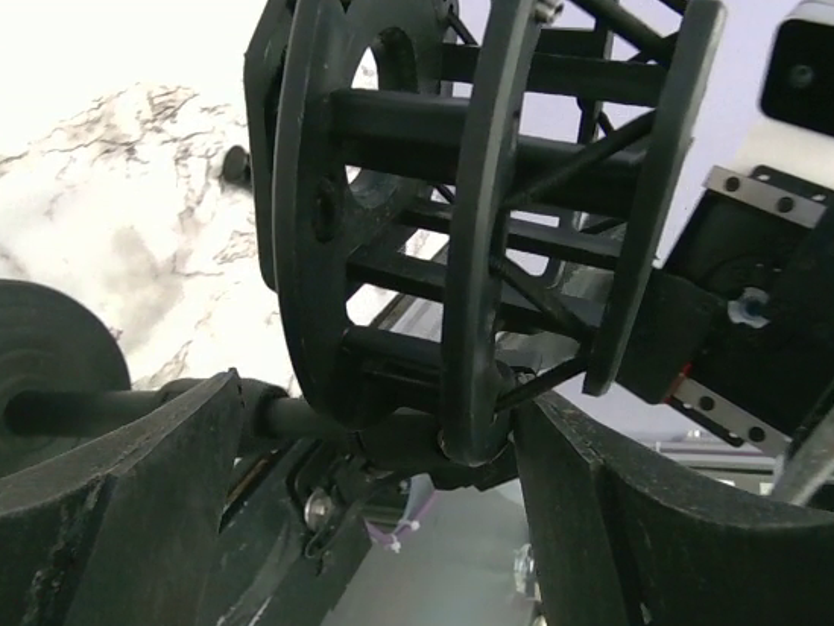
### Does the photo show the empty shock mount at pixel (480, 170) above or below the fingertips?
The empty shock mount at pixel (480, 170) appears above the fingertips in the photo.

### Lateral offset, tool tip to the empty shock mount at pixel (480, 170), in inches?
The lateral offset of the empty shock mount at pixel (480, 170) from the gripper fingertips is 0.7 inches right.

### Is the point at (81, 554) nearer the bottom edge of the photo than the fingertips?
Yes.

